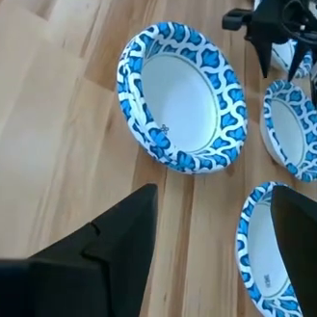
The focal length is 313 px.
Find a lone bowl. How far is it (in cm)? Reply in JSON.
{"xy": [181, 100], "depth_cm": 42.0}
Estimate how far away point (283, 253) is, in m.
0.094
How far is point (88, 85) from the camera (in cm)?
34.2
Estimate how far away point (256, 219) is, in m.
0.458
